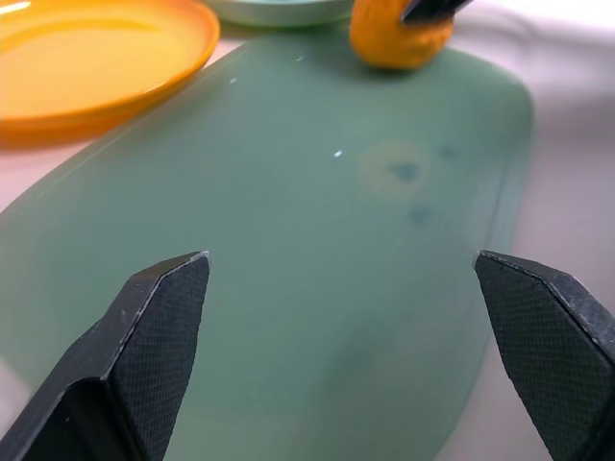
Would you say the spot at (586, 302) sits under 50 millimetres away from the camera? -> nope
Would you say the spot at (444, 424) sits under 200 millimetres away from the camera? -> yep
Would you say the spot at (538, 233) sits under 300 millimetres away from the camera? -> yep
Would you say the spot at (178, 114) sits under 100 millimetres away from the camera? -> nope
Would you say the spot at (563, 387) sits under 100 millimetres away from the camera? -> yep
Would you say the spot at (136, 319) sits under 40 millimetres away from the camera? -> nope
